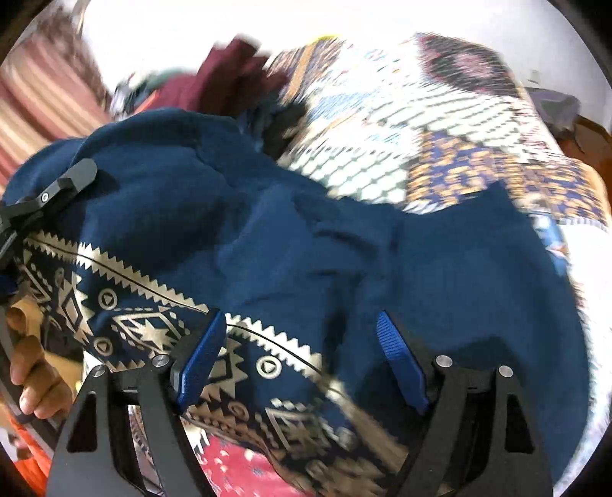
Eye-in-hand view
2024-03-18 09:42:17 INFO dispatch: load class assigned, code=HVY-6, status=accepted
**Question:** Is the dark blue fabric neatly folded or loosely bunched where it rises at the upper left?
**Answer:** Loosely bunched

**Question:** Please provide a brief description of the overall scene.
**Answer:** A gripper with black fingers and blue pads is positioned at a dark blue piece of fabric decorated with cream geometric motifs. Behind it lies a surface covered with a patchwork-style patterned cloth, with a pile of dark red and other coloured fabrics towards the upper left. Part of a person's hand is visible at the left edge.

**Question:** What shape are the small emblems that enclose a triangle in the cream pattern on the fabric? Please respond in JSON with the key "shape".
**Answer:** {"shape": "circle"}

**Question:** I want the one farther from the camera, the spot at (435,355) or the patterned bedspread near (413,114).
**Answer:** the patterned bedspread near (413,114)

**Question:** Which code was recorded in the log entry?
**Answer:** HVY-6

**Question:** hey which is further back, the spot at (441,130) or the spot at (139,81)
**Answer:** the spot at (139,81)

**Question:** Give me the range from the camera to the spot at (358,134).
**Answer:** 28.4 cm

**Question:** If you stretched a string from the spot at (435,355) straight to the patterned bedspread near (413,114), how long would it be?
**Answer:** 32.6 cm

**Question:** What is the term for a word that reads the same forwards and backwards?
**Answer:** A palindrome

